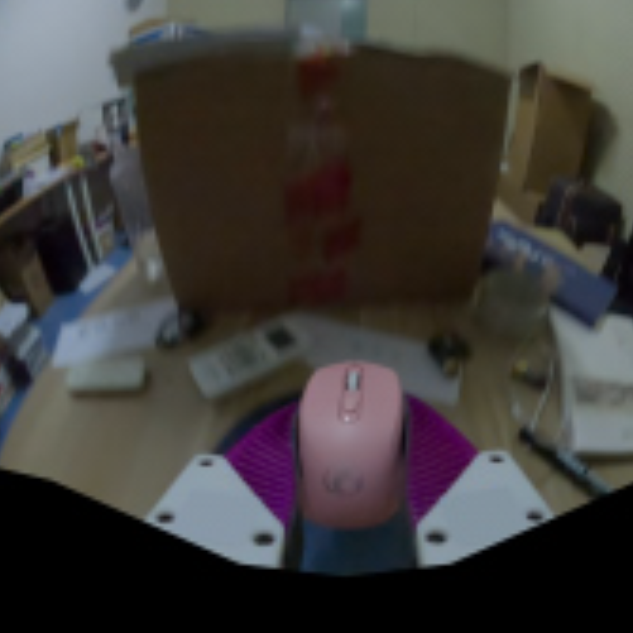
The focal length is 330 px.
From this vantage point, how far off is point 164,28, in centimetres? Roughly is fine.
about 191 centimetres

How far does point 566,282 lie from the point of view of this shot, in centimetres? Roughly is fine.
about 41 centimetres

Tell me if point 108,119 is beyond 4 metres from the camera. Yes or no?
no

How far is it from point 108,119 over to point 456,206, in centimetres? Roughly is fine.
about 250 centimetres

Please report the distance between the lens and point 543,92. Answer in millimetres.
about 1171 millimetres

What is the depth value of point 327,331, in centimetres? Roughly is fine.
about 40 centimetres

